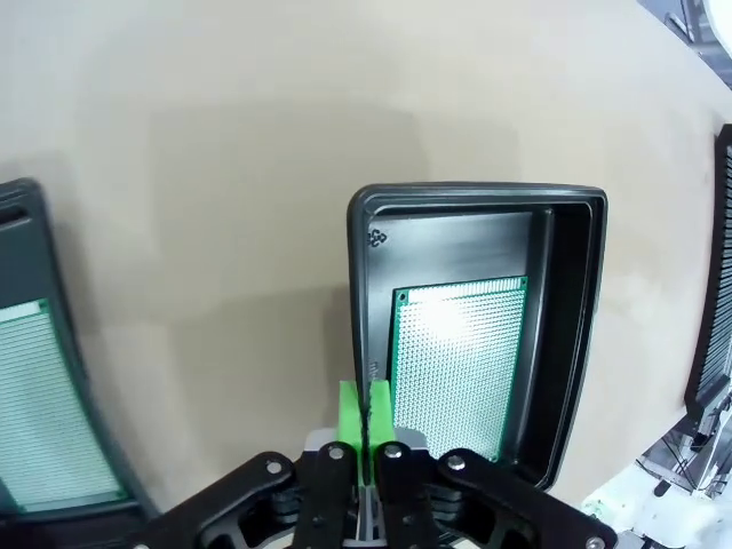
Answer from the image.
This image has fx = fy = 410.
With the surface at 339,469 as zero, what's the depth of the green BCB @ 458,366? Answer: 7.3 cm.
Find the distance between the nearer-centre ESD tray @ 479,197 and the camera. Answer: 13.6 cm.
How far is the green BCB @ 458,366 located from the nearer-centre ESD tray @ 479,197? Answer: 7.8 cm.
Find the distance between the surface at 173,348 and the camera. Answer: 18.9 cm.
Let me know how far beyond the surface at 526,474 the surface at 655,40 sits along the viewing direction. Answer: 13.2 cm.
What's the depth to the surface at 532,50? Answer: 25.3 cm.
